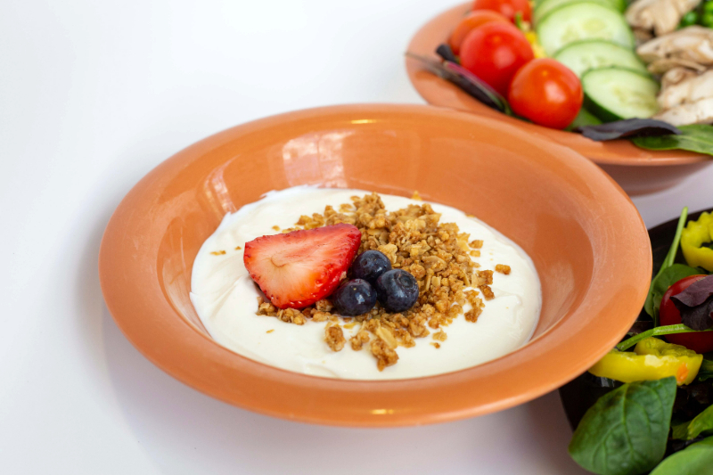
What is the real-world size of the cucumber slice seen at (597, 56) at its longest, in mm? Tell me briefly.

At full length, the cucumber slice seen at (597, 56) measures close to 42 mm.

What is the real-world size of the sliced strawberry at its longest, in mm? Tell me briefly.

At full length, the sliced strawberry measures close to 37 mm.

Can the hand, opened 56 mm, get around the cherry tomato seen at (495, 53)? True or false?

True.

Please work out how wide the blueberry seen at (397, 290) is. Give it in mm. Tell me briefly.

The real width of the blueberry seen at (397, 290) is roughly 14 mm.

